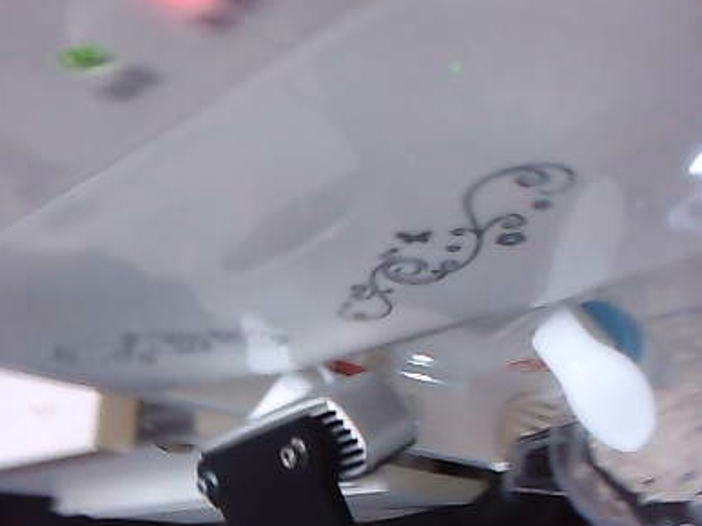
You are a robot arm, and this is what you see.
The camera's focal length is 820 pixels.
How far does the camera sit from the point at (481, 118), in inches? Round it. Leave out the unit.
5
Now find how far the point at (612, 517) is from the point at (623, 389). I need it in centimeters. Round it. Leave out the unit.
6
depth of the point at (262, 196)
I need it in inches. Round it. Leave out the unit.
6
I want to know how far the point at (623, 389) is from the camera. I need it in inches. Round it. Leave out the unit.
8
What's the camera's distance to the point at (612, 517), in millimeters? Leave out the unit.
235
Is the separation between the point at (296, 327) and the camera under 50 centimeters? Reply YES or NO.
YES
